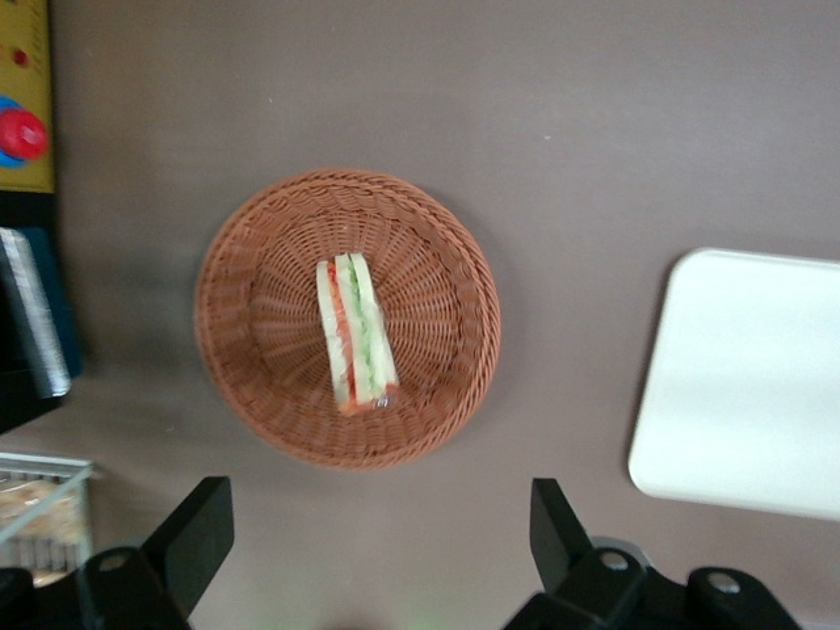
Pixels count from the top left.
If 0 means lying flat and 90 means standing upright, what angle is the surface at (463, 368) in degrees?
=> 58°
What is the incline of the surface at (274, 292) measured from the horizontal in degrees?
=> 4°
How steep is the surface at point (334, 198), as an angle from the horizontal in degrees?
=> 57°
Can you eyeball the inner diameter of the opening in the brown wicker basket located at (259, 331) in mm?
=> 272 millimetres
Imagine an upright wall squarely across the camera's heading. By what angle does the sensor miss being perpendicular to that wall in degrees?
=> 14°
